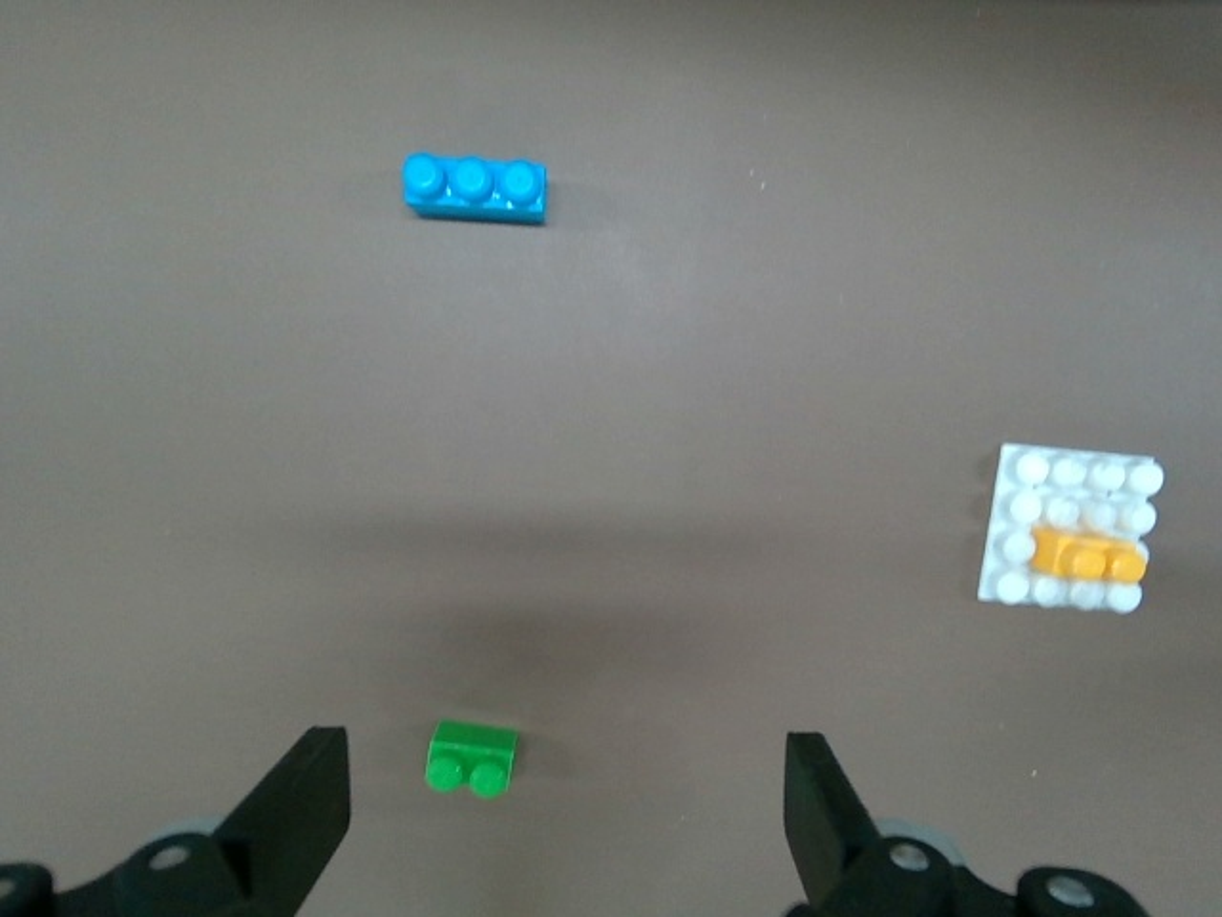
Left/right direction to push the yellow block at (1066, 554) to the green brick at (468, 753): left.
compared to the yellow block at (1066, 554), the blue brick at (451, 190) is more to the left in this shot.
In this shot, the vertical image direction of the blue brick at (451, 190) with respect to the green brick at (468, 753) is up.
